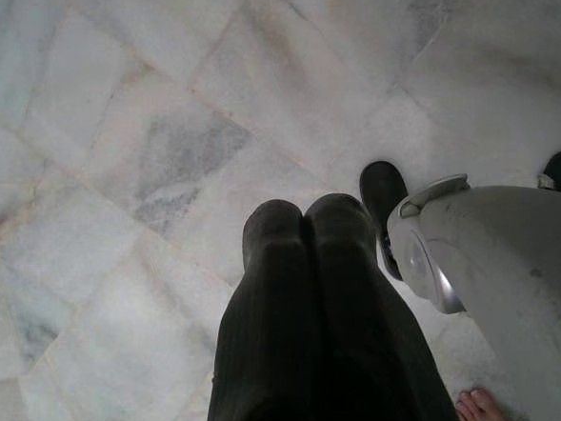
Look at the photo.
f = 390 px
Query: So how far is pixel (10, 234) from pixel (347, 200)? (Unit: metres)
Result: 0.835
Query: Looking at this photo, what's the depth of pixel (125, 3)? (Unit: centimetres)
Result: 62.9
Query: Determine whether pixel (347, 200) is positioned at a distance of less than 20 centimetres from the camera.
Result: yep
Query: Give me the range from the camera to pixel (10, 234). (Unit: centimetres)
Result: 73.5
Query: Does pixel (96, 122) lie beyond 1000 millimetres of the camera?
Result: nope
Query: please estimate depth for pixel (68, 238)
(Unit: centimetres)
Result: 71.4
